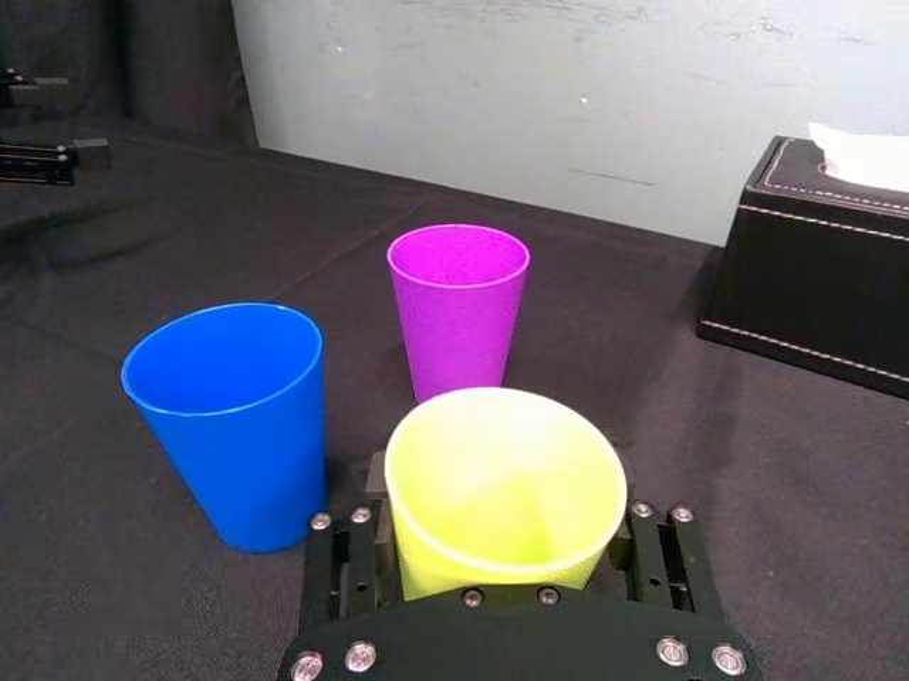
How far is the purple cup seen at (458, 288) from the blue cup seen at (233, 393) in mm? 100 millimeters
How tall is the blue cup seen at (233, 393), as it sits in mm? 82 millimeters
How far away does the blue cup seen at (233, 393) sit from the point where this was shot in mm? 225 millimeters
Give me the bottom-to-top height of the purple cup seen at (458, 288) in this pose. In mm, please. 81 millimeters
